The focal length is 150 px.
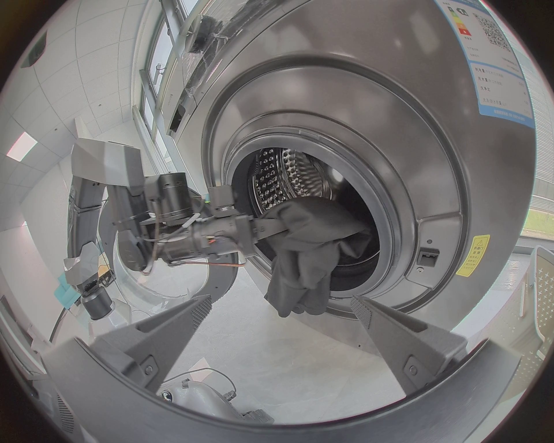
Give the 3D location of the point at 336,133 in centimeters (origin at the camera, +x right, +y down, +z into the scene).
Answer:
(5.1, -7.6, 11.3)

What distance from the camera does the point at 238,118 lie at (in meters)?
0.164

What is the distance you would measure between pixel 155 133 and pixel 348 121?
364.7 cm

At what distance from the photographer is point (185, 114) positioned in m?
0.214

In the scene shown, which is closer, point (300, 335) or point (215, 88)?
point (215, 88)

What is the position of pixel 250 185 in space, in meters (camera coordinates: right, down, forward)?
(-0.061, -0.081, 0.331)

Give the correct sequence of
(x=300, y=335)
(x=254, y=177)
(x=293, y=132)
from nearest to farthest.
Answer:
1. (x=293, y=132)
2. (x=254, y=177)
3. (x=300, y=335)

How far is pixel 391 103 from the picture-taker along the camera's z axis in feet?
0.231

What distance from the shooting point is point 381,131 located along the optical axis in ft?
0.291

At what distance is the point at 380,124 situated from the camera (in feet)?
0.281

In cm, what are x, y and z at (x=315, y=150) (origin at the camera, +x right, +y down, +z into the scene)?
(3.6, -6.7, 13.3)

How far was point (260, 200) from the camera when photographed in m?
0.369

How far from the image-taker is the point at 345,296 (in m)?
0.243

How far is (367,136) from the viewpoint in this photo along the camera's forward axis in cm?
9.8

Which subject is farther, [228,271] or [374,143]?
[228,271]

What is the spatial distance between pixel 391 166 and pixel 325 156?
0.059 metres

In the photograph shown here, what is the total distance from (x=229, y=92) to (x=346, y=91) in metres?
0.136

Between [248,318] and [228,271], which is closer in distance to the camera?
[228,271]

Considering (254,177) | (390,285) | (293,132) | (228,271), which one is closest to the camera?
(293,132)

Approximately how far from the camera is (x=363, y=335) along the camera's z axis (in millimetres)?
288

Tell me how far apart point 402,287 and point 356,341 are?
322 mm

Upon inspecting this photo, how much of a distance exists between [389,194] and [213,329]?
0.832m

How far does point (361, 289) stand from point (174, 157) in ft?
8.544
